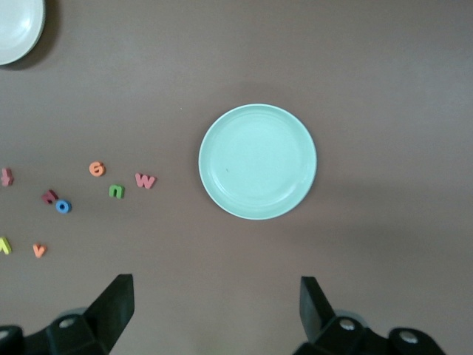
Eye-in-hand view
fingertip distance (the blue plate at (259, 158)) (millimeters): 357
